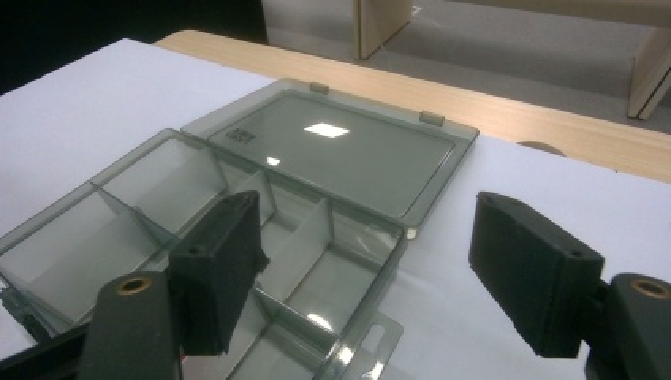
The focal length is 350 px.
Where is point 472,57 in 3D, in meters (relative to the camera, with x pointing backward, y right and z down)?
(-1.746, 0.699, -0.675)

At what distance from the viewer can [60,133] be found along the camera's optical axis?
336 millimetres

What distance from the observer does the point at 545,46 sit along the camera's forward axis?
178.3 cm

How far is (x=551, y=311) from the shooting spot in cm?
6.9

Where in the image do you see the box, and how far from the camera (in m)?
(299,247), 0.187 m

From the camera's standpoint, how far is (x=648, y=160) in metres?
0.283

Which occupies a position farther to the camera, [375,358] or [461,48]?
[461,48]

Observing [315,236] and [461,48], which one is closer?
[315,236]

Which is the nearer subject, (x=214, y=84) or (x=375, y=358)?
(x=375, y=358)

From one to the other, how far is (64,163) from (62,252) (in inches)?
4.98

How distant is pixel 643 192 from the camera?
235 millimetres

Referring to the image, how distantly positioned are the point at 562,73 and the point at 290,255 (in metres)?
1.872

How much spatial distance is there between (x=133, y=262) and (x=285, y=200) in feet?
0.334

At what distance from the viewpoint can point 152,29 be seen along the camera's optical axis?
97.2cm

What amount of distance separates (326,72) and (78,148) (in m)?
0.274

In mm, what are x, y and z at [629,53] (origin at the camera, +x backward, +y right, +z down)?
(-1677, 1441, -673)

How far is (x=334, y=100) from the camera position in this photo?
1.074 feet

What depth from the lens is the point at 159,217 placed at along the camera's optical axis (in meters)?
0.220
